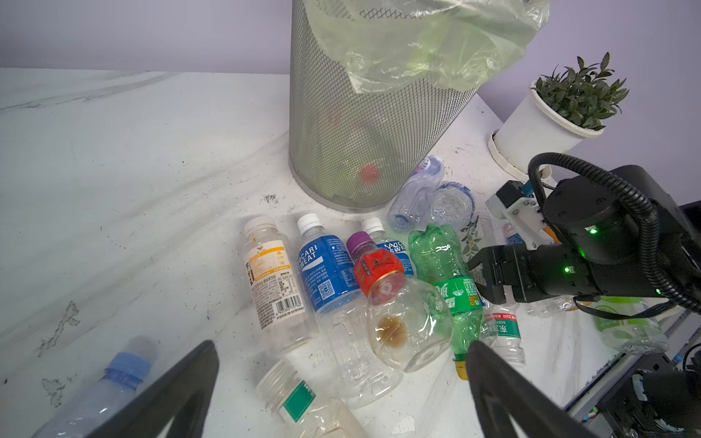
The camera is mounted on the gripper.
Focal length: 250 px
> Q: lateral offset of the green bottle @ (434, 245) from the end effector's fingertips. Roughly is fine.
Something like 11 cm to the right.
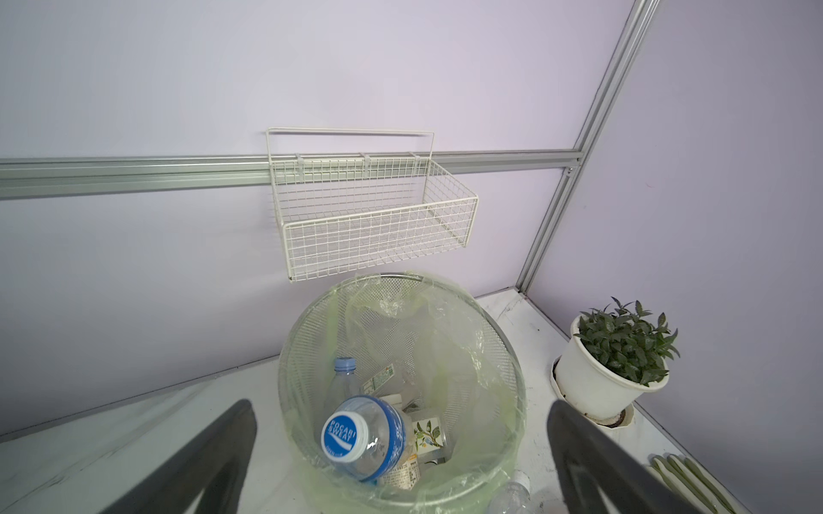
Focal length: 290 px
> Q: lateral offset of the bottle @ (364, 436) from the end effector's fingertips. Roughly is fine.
Something like 3 cm to the left.
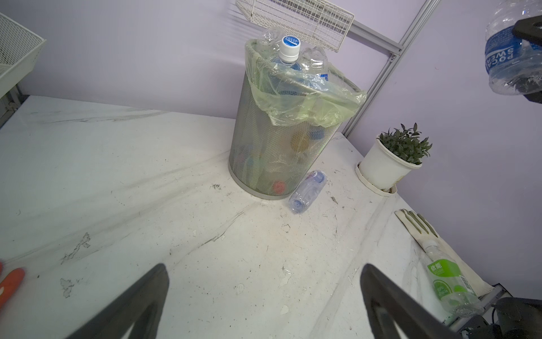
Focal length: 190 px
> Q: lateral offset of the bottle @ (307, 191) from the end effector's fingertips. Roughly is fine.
Something like 11 cm to the right.
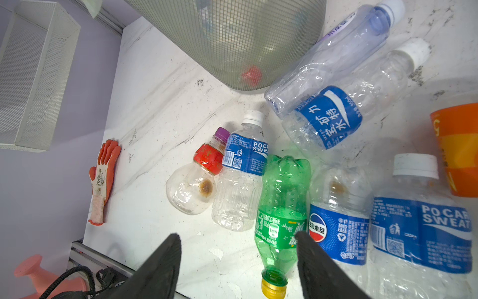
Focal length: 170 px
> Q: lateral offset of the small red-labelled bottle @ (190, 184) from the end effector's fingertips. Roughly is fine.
Something like 7 cm to the left.
